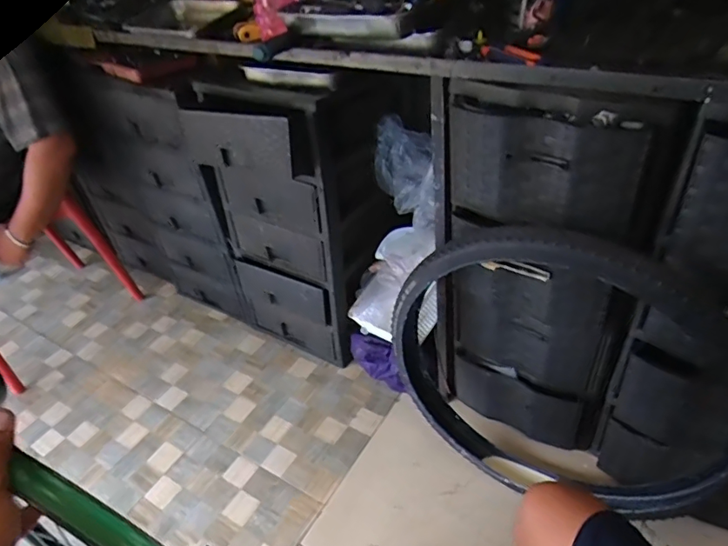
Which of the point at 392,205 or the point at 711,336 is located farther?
the point at 392,205

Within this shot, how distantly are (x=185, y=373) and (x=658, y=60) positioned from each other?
1417 mm

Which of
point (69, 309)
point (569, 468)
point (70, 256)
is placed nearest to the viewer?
point (569, 468)

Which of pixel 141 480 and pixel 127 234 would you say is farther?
pixel 127 234

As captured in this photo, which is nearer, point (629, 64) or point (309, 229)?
point (629, 64)

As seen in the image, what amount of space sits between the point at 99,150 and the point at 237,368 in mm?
768

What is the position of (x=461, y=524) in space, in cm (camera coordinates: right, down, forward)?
(20.3, 52.5, 107.6)

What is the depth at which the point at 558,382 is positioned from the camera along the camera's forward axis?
108.6cm

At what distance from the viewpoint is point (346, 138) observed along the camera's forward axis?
3.839 feet

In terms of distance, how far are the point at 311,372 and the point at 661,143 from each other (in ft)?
3.503

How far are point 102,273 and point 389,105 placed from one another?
138.0 centimetres

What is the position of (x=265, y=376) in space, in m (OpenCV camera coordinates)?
(-0.283, 0.300, 1.489)

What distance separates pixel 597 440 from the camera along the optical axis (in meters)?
1.161

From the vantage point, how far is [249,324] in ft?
5.485

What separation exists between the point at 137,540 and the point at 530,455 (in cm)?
109.1

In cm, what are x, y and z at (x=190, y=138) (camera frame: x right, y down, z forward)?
(-40.9, -31.6, 121.3)

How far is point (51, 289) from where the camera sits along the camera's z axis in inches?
75.49

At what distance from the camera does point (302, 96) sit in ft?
3.420

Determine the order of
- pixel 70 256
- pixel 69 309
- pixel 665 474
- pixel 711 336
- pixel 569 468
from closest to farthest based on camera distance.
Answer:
pixel 711 336, pixel 665 474, pixel 569 468, pixel 69 309, pixel 70 256

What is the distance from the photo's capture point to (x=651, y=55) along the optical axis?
74.6 centimetres

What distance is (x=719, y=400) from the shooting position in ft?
2.777

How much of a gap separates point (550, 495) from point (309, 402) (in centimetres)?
80.6

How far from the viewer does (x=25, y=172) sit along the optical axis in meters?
1.311
